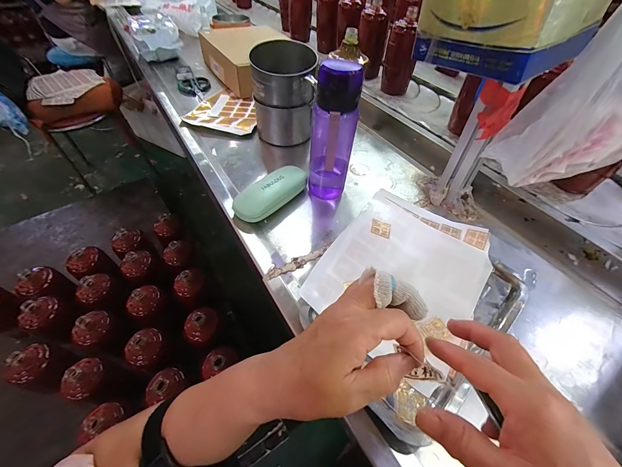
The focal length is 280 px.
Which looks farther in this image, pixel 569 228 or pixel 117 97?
pixel 117 97

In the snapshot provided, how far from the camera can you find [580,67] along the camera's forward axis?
279mm

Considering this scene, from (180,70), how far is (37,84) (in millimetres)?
739

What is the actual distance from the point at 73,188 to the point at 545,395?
1856 mm

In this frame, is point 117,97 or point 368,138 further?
point 117,97

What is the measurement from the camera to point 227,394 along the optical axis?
216 millimetres

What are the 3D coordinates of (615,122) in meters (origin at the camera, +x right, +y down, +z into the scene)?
(0.310, -0.112, 0.281)

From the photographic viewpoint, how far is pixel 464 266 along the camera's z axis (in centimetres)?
43.7

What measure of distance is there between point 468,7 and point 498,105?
0.18 meters

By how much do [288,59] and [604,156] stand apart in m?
0.54

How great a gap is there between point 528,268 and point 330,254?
330mm

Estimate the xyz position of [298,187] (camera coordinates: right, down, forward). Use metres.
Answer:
(-0.023, -0.087, 0.524)

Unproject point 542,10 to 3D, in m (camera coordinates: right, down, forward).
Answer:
(0.190, -0.183, 0.226)

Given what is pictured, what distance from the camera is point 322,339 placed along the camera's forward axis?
0.648 feet

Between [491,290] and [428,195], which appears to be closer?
[491,290]

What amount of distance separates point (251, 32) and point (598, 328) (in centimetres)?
96.7

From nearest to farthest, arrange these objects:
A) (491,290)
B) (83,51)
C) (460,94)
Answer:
(491,290)
(460,94)
(83,51)

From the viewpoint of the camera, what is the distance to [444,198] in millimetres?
530

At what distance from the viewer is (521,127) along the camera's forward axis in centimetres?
32.8

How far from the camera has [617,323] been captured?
0.39 m

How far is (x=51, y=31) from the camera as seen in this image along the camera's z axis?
4.203ft

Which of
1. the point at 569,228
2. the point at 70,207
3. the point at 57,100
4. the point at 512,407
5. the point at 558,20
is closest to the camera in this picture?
the point at 512,407

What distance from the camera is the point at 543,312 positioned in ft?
1.33
